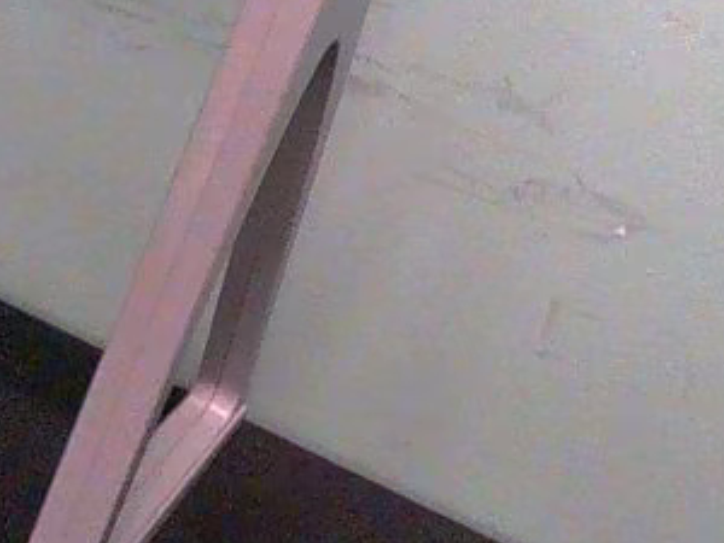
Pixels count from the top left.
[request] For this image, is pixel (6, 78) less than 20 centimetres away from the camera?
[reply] no
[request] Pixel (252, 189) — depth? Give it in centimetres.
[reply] 27 centimetres
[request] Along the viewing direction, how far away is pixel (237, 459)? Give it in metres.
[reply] 0.41 metres
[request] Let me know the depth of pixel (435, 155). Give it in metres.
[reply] 0.40 metres
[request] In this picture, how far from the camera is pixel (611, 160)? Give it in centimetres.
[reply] 38 centimetres
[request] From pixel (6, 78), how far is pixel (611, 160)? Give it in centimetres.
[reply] 27 centimetres
